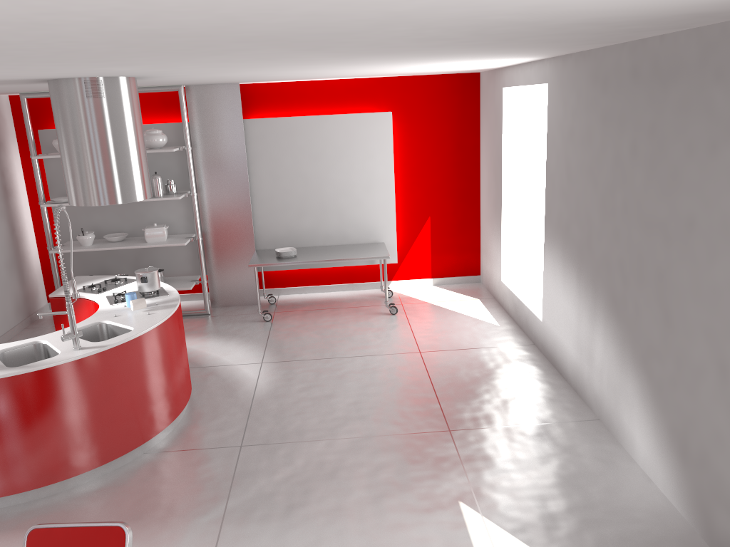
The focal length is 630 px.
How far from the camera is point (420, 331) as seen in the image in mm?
6556

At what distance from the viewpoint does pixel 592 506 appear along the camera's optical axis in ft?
12.0

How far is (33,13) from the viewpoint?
67.7 inches

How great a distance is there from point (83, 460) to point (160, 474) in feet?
1.60

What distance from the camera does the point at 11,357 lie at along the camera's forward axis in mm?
4171

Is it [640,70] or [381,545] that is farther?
[640,70]

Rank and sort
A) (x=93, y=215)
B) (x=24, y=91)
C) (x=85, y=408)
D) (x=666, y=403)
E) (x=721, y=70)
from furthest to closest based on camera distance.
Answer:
(x=93, y=215) → (x=24, y=91) → (x=85, y=408) → (x=666, y=403) → (x=721, y=70)

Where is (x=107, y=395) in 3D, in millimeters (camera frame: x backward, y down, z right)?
(-4130, 799, -1684)

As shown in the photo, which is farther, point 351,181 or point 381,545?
point 351,181

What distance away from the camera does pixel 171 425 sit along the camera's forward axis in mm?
4768

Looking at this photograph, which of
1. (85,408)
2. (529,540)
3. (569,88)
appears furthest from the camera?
(569,88)

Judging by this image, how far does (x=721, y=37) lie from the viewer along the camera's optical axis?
2931 mm

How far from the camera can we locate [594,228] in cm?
450

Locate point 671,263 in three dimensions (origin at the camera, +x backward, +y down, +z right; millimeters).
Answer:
(-3491, -53, 1695)

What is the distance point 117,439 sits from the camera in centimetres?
423

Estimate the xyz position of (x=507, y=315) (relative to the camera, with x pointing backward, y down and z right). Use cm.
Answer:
(-689, 46, 155)

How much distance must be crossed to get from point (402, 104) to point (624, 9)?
5.41 m

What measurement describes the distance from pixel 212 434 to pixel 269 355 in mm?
1490

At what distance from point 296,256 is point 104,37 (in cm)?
488

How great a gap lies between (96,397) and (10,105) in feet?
15.9

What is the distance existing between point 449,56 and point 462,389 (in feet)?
8.55

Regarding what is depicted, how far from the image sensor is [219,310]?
7587 millimetres
